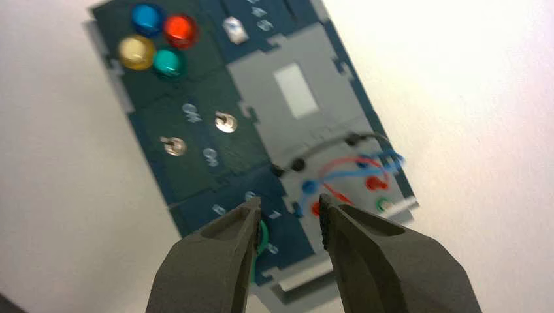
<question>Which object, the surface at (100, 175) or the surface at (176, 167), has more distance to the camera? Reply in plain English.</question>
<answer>Between the surface at (176, 167) and the surface at (100, 175), the one that lies farther from the camera is the surface at (100, 175).</answer>
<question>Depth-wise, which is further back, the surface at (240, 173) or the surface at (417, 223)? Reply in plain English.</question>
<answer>Comparing the surface at (240, 173) with the surface at (417, 223), the object at greater depth is the surface at (417, 223).</answer>
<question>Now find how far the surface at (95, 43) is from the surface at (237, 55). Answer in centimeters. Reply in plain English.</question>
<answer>The 3D distance between the surface at (237, 55) and the surface at (95, 43) comes to 13.9 centimetres.</answer>
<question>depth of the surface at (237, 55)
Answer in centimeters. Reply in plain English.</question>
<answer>The surface at (237, 55) lies at roughly 26.4 centimetres from the camera.</answer>
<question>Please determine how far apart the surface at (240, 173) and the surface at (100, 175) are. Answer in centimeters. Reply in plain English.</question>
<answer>The actual distance between the surface at (240, 173) and the surface at (100, 175) is close to 21.0 centimetres.</answer>
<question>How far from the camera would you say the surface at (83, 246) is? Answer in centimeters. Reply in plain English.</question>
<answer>The surface at (83, 246) lies at roughly 35.3 centimetres from the camera.</answer>
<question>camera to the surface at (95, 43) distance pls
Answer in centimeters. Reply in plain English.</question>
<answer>Relative to the camera, the surface at (95, 43) sits at a depth of 26.8 centimetres.</answer>
